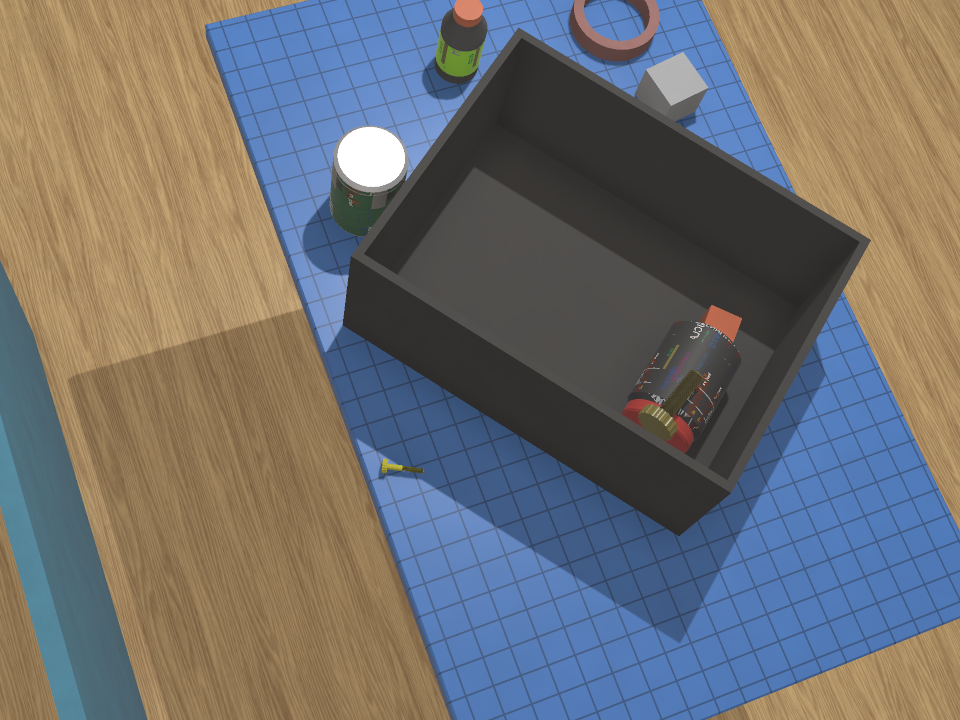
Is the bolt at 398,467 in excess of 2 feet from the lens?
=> Yes.
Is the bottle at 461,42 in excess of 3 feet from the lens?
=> Yes.
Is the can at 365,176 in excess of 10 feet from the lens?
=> No.
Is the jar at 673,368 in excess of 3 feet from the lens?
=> Yes.
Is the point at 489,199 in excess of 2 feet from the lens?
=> Yes.
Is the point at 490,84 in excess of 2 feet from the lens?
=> Yes.
